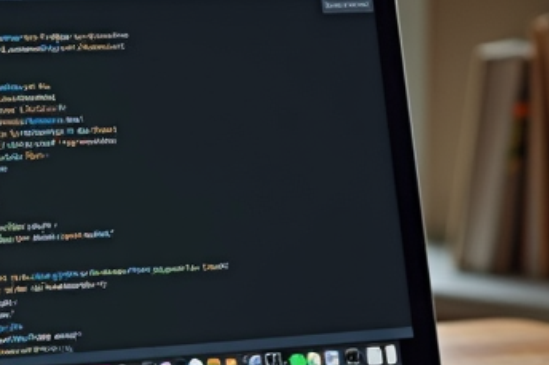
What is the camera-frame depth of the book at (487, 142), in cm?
277.5
